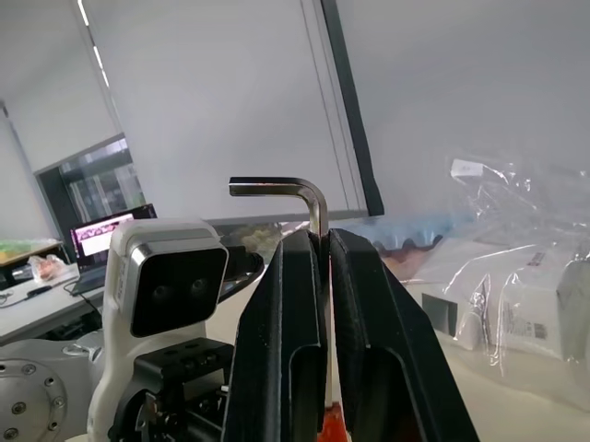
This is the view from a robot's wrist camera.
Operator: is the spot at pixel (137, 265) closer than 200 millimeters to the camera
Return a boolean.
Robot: true
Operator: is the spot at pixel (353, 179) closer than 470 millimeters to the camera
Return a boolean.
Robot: false
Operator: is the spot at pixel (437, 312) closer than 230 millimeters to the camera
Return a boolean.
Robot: false
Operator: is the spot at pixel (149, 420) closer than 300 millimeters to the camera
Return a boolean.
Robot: true
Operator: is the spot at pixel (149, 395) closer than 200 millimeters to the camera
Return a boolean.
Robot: true
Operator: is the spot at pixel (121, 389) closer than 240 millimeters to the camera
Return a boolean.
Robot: true
